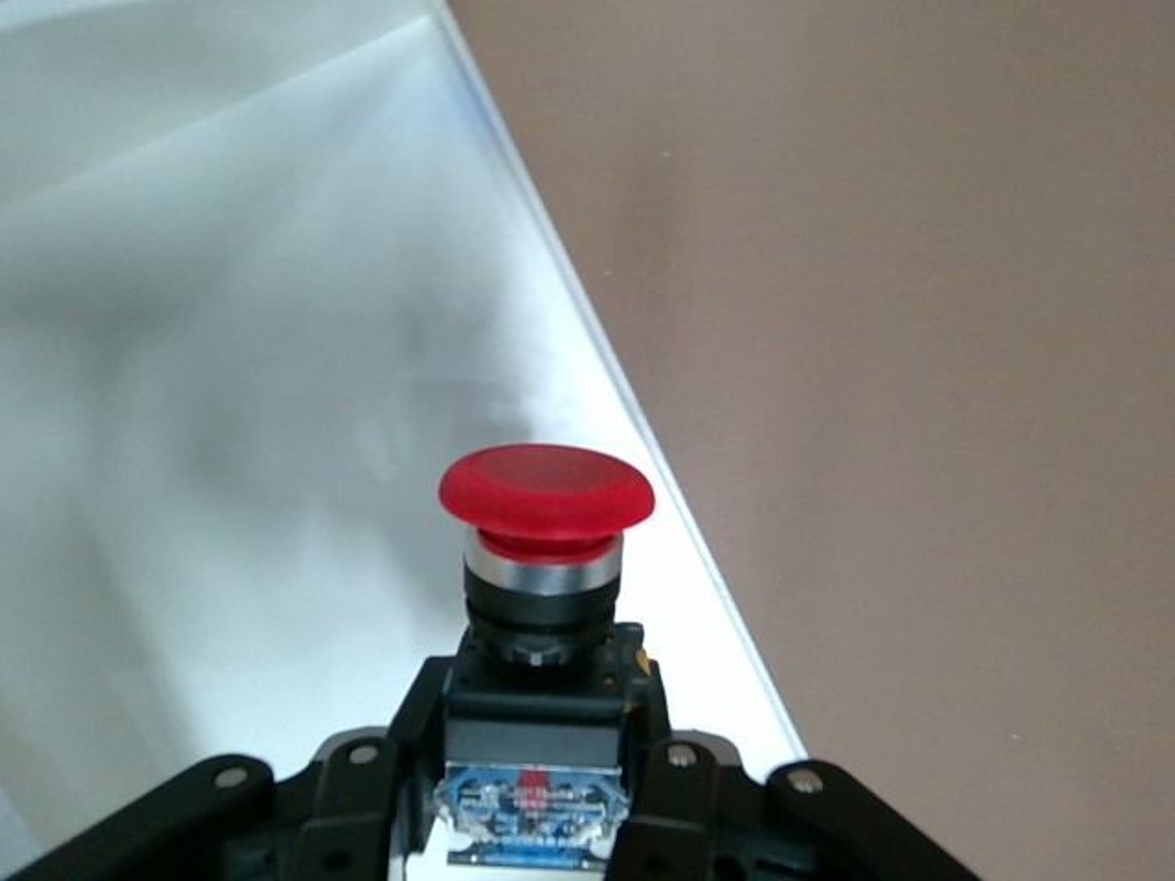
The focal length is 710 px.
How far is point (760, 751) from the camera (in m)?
0.37
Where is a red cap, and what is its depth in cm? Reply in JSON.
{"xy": [544, 503], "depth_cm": 12.4}
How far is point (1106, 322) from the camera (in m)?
0.37
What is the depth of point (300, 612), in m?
0.33
